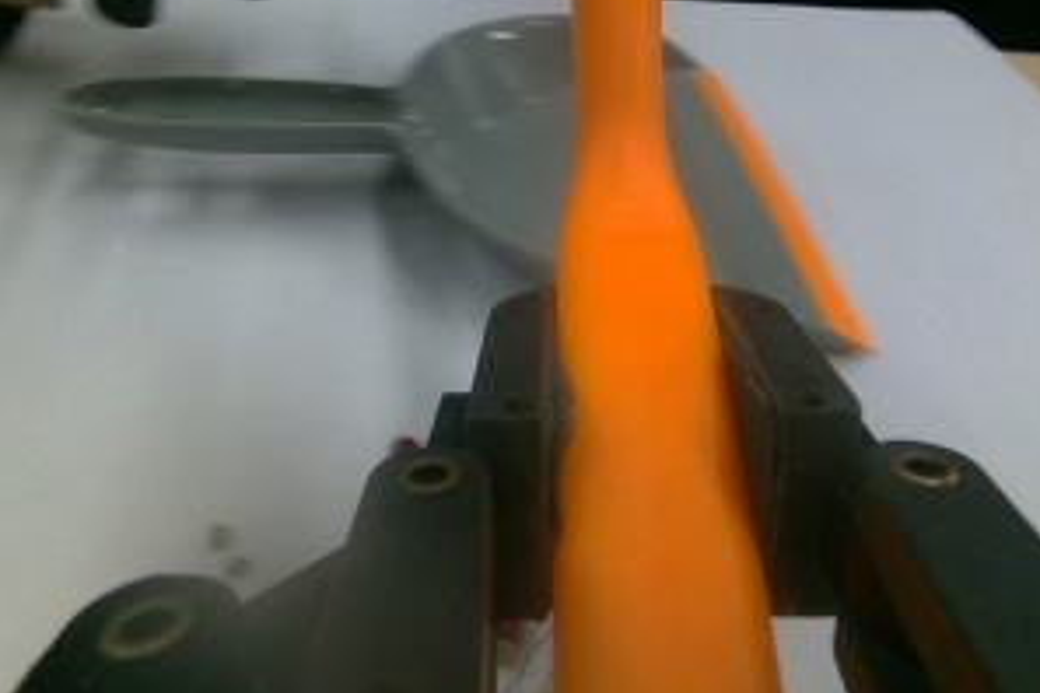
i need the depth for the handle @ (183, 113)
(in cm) It's roughly 23.7 cm from the lens.
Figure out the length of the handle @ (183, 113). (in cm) around 10.1 cm
